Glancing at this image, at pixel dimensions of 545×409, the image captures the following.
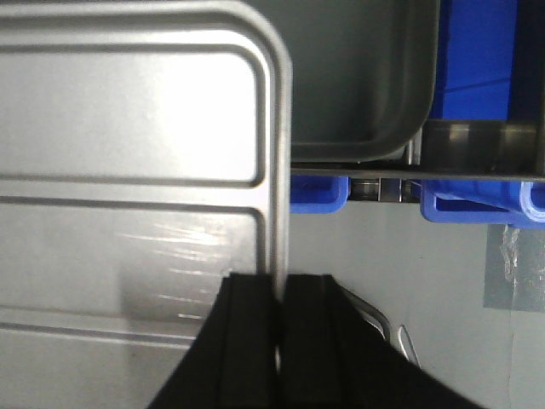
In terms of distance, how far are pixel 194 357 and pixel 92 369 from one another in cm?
9.0

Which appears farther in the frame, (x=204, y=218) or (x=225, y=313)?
(x=204, y=218)

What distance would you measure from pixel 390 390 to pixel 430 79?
0.650 ft

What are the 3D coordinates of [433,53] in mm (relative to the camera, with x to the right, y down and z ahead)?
(87, -74, 229)

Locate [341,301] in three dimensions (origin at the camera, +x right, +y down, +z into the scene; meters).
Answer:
(0.016, 0.026, 0.098)

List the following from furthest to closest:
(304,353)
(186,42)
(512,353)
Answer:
(512,353)
(186,42)
(304,353)

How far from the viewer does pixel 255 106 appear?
0.409 ft

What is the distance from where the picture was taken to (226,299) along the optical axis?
0.101 meters

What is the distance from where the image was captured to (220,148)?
0.128 meters

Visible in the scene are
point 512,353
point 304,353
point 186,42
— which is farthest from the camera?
point 512,353

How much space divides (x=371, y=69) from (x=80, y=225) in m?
0.187

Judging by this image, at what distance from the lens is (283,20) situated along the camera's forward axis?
0.245 meters

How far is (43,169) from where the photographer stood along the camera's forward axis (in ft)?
0.447

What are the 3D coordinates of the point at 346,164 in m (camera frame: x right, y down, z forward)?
(0.043, -0.015, 0.248)

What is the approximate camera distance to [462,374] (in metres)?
0.961

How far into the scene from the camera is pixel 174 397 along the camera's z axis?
0.069 metres

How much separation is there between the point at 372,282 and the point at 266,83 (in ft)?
3.066

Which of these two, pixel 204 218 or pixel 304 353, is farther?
pixel 204 218

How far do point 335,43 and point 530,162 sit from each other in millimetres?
132

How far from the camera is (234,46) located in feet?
0.398

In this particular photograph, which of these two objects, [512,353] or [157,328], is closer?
[157,328]

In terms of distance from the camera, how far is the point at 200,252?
0.135 metres

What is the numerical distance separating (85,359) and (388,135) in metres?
0.186
